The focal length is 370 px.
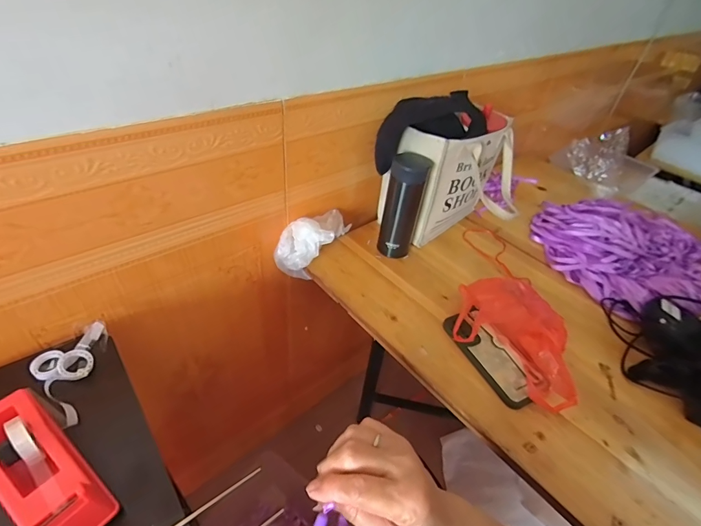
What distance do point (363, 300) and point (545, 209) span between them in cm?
53.5

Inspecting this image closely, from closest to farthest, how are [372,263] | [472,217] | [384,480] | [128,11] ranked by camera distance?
[384,480], [128,11], [372,263], [472,217]

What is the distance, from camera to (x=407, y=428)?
1.274 meters

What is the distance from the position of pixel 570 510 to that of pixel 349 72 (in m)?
1.136

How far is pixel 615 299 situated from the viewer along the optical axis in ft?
2.198

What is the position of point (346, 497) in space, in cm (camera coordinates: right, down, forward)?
(-0.3, 17.0, 26.9)

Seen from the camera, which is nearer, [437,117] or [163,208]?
[163,208]

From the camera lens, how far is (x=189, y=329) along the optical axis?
26.26 inches

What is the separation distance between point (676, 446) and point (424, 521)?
17.27 inches

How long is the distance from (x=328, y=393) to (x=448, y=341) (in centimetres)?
76.7

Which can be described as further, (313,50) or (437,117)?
(313,50)

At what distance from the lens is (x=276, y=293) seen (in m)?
0.768

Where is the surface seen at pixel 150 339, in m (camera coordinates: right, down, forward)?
(-0.328, 0.126, 0.612)

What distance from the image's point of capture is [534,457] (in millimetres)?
460

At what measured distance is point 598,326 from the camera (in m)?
0.635

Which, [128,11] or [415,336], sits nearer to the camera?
[128,11]

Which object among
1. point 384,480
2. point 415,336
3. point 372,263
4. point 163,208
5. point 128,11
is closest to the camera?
point 384,480

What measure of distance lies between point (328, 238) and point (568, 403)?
0.433 m

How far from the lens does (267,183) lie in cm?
61.2

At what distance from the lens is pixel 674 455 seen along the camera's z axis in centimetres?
47.8

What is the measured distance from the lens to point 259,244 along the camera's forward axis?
0.674m

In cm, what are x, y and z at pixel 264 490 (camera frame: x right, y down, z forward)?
(-25.0, 65.9, 107.4)

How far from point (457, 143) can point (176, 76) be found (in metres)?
0.432
